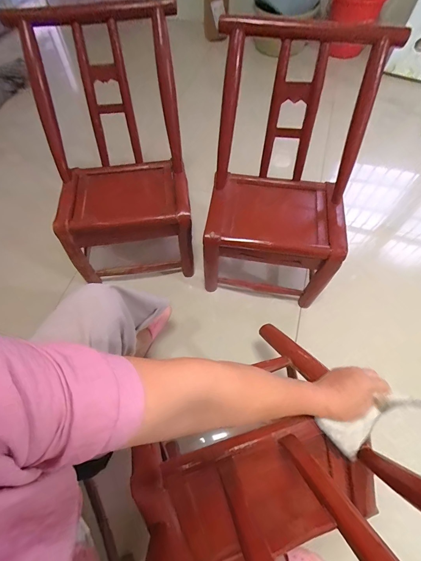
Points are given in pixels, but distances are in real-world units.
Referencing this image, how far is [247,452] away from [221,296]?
61.2 centimetres

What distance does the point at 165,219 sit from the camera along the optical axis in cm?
78.1

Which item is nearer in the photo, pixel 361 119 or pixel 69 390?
pixel 69 390

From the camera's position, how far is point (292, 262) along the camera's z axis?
78.1 cm

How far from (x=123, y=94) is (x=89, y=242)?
40.5 centimetres

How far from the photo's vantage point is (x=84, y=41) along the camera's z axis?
78.7cm

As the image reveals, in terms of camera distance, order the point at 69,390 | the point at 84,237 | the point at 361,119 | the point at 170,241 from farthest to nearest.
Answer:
1. the point at 170,241
2. the point at 84,237
3. the point at 361,119
4. the point at 69,390

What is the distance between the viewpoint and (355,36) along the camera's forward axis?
1.984 ft

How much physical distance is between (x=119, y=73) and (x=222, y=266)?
2.093 ft

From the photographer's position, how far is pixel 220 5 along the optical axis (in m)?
1.74

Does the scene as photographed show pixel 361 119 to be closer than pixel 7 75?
Yes

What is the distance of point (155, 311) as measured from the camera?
69.3 centimetres

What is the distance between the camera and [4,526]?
19.3cm

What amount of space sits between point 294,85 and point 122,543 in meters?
1.15

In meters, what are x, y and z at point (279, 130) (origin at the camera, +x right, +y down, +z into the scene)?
(0.181, -0.391, 0.757)

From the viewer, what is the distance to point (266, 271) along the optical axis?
3.323 ft

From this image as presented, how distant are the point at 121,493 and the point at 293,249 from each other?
0.73 meters

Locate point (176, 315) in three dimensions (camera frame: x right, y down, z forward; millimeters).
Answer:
(-121, 126, 1018)

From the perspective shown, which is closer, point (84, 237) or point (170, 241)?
point (84, 237)

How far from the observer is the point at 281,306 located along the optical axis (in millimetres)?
974

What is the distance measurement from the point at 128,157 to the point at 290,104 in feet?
1.86

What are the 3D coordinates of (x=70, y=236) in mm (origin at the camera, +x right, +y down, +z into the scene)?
(-373, -117, 747)

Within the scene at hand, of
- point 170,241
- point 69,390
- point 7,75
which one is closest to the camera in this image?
point 69,390
